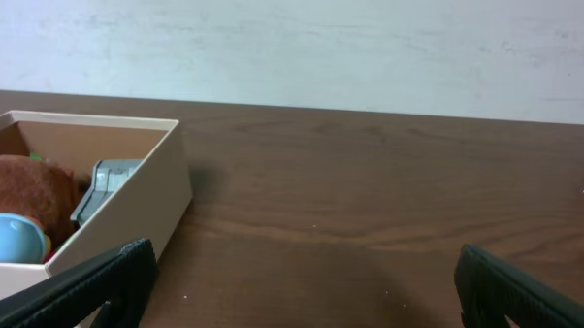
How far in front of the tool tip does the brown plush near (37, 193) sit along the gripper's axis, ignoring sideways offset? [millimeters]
155 millimeters or so.
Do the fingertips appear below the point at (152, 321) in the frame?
No.
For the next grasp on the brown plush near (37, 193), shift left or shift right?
Pretty sure it's left.
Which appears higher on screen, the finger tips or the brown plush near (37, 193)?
The brown plush near (37, 193) is higher in the image.
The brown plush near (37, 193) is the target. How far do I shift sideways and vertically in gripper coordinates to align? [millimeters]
You'd move 227 millimeters to the left and 72 millimeters down.
